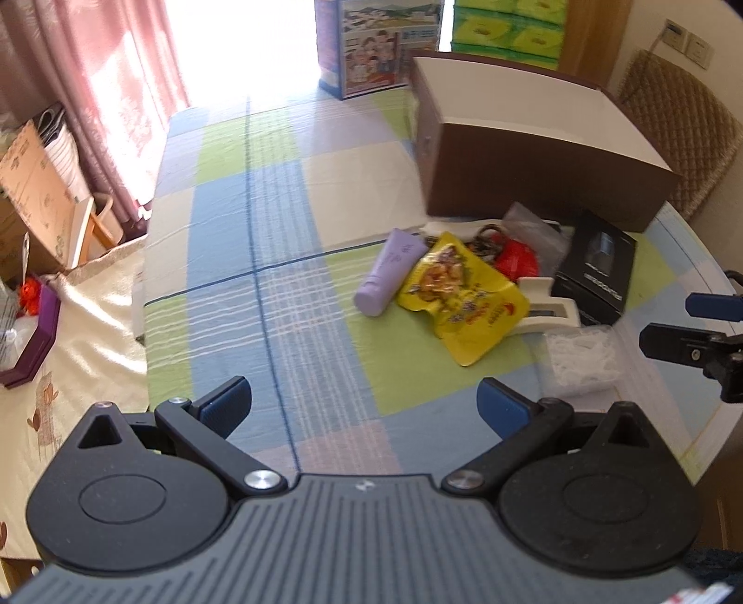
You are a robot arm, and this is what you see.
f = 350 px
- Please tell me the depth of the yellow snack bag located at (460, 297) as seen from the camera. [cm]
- 28.4 cm
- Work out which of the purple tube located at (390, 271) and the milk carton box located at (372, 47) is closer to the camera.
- the purple tube
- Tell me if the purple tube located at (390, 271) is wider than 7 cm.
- no
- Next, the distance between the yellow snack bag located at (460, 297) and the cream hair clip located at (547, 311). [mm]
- 89 mm
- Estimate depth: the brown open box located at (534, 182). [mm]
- 325 mm
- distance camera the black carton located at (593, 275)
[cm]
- 28.2 cm
